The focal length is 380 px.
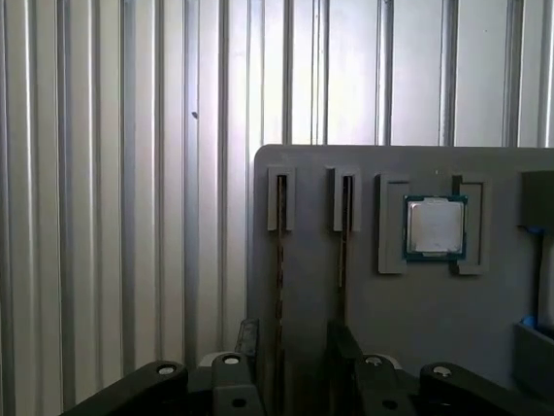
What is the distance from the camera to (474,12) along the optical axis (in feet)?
0.773

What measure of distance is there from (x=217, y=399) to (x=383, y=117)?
7.68 inches

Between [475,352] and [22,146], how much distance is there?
0.309m

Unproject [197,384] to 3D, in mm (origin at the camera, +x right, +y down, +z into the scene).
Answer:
(-23, 50, 107)

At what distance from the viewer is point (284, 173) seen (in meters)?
0.211

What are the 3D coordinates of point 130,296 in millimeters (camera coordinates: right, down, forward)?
(-93, 56, 240)

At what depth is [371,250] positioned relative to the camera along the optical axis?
9.06 inches

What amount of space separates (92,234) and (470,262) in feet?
0.753

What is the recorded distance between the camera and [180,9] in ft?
0.768

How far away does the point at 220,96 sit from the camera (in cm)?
23.6

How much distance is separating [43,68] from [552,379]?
0.344m

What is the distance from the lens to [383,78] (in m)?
0.236

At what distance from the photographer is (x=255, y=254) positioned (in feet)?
0.763

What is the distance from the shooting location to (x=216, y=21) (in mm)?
234

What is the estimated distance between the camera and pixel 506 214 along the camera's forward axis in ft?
0.758

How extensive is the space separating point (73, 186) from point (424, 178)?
0.215 metres

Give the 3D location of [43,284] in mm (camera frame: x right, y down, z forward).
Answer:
(-149, 49, 238)

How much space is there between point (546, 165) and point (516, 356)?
11.6cm
